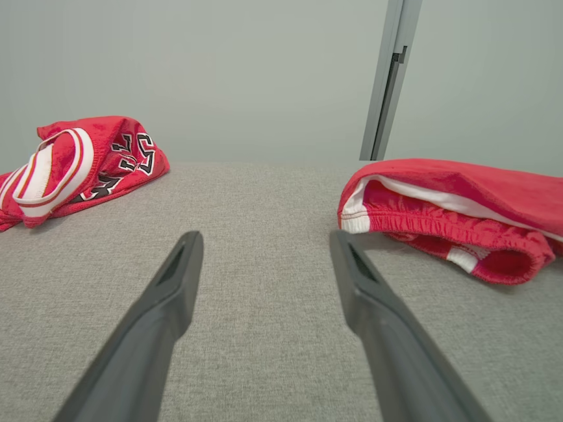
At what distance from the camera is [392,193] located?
0.851 feet

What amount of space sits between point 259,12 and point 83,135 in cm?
41.8

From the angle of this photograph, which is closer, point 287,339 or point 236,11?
point 287,339

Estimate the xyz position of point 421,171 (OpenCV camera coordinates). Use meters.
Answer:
(0.110, -0.031, 0.253)

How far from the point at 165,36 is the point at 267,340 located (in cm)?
60.5

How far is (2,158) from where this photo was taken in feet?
2.270

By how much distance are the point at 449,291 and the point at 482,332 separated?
34 mm

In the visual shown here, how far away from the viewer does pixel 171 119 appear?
67.7cm

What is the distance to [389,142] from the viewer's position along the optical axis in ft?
2.517

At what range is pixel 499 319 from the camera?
0.223 meters

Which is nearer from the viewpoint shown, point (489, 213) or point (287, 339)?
point (287, 339)

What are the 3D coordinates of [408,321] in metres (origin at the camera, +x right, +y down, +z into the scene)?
(0.027, 0.023, 0.069)

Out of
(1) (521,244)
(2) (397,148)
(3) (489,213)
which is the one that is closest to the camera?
(1) (521,244)

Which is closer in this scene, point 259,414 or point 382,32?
point 259,414

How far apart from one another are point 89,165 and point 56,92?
0.442 m

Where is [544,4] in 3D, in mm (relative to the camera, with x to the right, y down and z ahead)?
(533, -417, 612)

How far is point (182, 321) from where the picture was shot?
8.0cm

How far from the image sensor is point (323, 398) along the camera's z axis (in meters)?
0.176

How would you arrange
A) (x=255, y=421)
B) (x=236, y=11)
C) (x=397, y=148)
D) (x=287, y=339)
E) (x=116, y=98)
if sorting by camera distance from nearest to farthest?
(x=255, y=421) < (x=287, y=339) < (x=236, y=11) < (x=116, y=98) < (x=397, y=148)

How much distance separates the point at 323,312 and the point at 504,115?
776mm

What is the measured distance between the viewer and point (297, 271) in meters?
0.250

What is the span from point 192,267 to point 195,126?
2.150 ft

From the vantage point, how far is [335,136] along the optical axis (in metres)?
0.731
